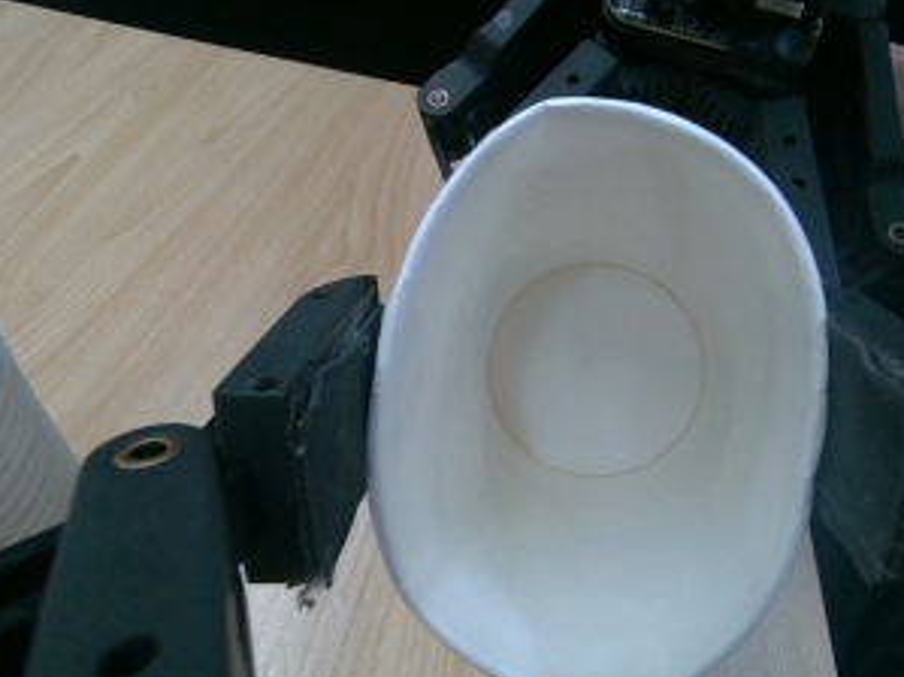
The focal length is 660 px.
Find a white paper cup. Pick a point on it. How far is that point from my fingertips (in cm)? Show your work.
Where the fingertips would meet: pixel (596, 344), depth ~ 11.2 cm
White paper cup: pixel (603, 373), depth ~ 13.1 cm
Forward = object depth - fingertip depth = 13.1 - 11.2 = 1.9 cm
Right of the fingertips ~ 0.3 cm
Down from the fingertips ~ 0.6 cm
Distance = sqrt(forward**2 + right**2 + down**2) = sqrt(1.9**2 + 0.3**2 + 0.6**2) = 2.0 cm
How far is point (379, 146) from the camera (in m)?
0.402
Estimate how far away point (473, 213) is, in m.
0.097
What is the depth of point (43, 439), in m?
0.167
